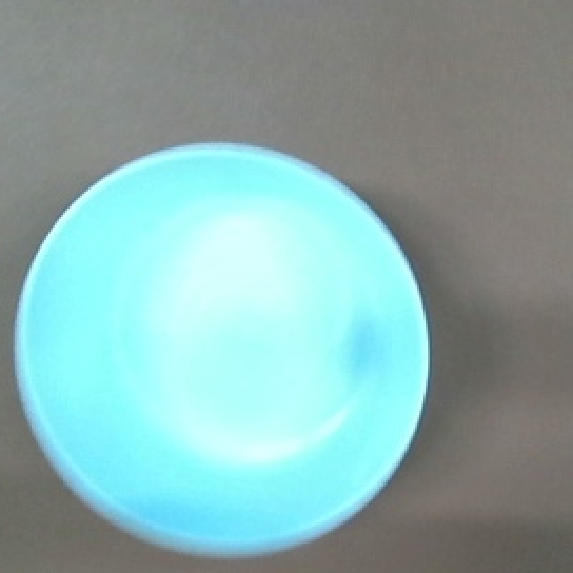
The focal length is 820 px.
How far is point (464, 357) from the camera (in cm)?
27.8
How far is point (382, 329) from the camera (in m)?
0.258
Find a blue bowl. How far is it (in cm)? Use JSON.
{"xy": [222, 357], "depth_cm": 27.5}
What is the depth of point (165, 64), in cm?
25.8
